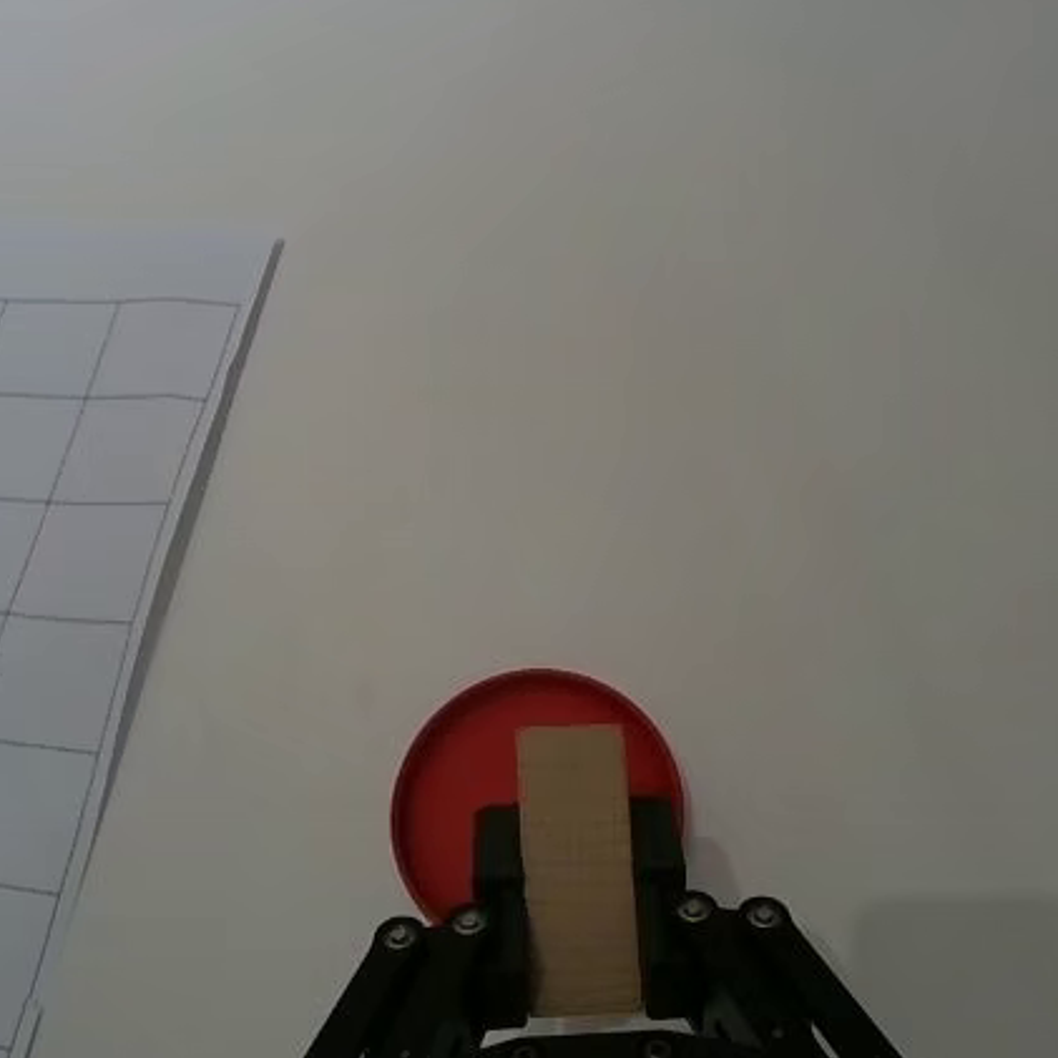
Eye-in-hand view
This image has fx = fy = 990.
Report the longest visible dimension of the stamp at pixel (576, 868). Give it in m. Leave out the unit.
0.046
